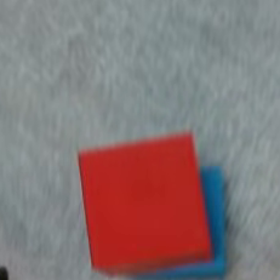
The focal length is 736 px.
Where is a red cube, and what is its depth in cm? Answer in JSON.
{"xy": [143, 201], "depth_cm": 25.6}
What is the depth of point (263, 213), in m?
0.307
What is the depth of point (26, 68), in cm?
33.4
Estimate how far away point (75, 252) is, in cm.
31.2
